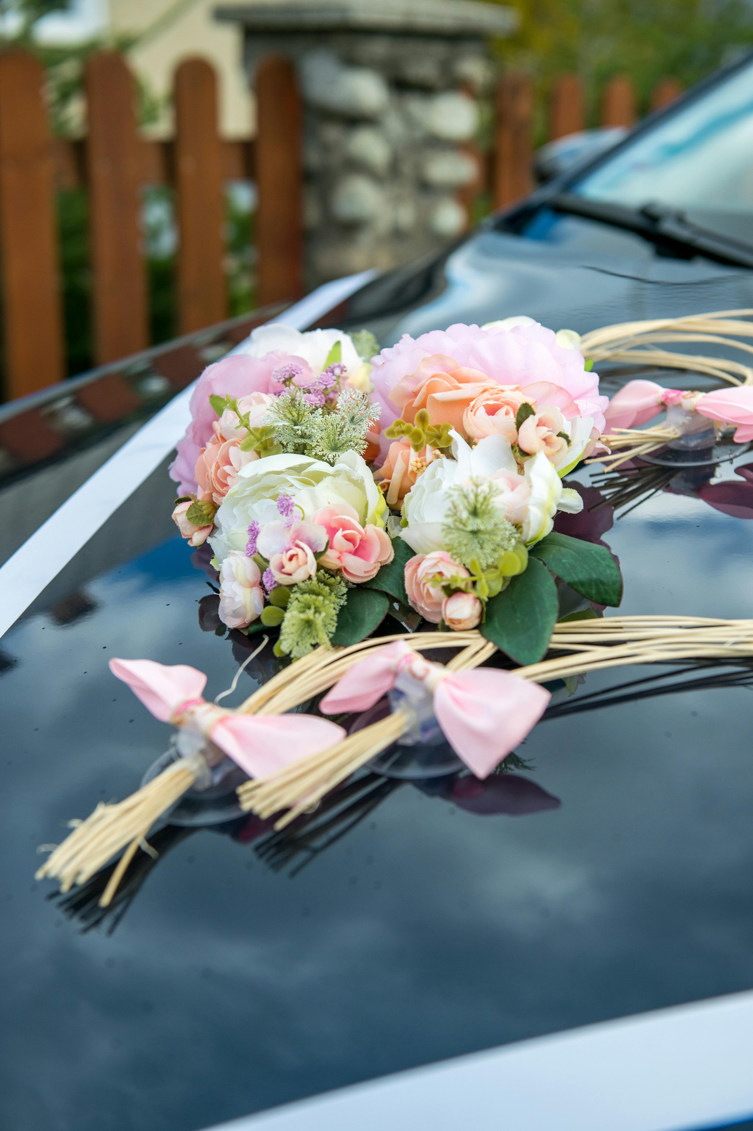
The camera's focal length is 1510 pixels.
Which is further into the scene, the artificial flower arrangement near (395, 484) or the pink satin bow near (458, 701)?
My answer is the artificial flower arrangement.

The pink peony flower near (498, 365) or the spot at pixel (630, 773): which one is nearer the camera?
The spot at pixel (630, 773) is the nearer one.

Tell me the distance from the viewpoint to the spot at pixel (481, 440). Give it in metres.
Maybe 0.936 metres.

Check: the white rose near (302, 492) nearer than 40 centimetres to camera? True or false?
False

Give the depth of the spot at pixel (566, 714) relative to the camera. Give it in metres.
The depth is 0.853 metres.

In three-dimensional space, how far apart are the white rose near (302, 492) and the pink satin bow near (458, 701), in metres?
Approximately 0.184 metres.

